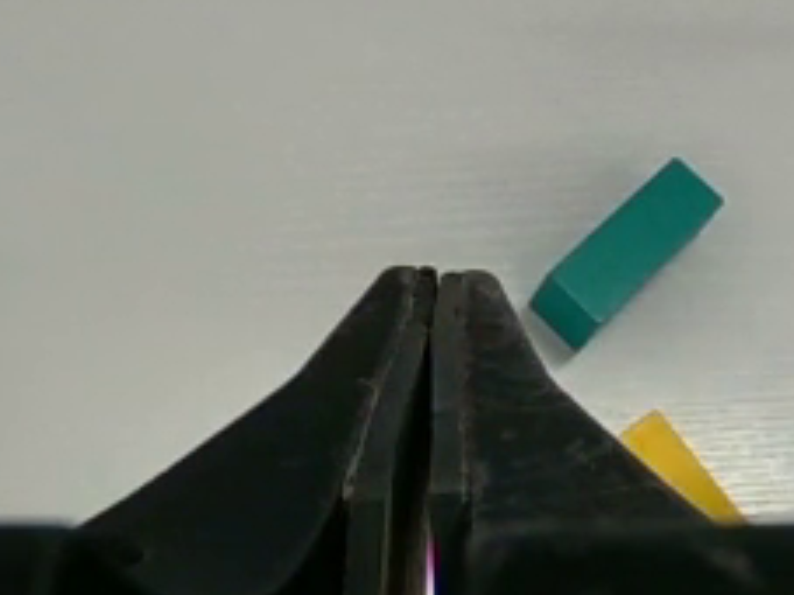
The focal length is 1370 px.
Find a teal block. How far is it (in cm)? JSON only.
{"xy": [673, 208], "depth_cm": 48.4}
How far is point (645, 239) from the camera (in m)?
0.47
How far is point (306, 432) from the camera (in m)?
0.10
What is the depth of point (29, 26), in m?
0.49
